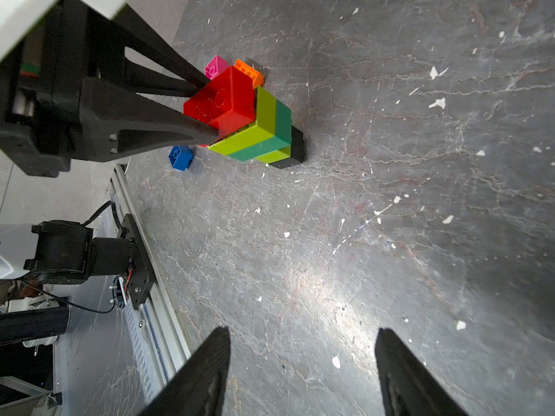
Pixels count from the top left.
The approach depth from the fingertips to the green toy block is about 0.120 m.
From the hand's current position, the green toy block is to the left.
